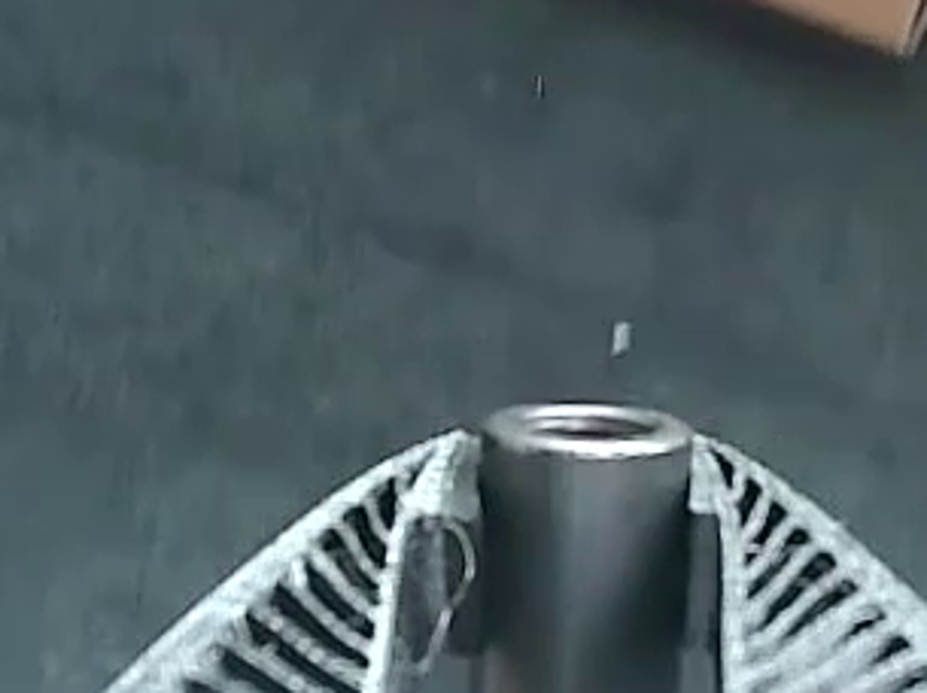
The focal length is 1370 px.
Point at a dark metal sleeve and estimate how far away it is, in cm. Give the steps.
Pixel: (585, 484)
Endpoints: (481, 628), (681, 636)
Size in the image = √((681 − 481)² + (636 − 628)²) = 200 px
True size ≈ 1.8 cm
Depth = focal length × true size ÷ size in the image = 1370 × 1.8 ÷ 200 = 12.3 cm
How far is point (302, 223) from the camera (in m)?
0.30
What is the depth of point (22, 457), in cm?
25.9
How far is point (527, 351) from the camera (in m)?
0.28
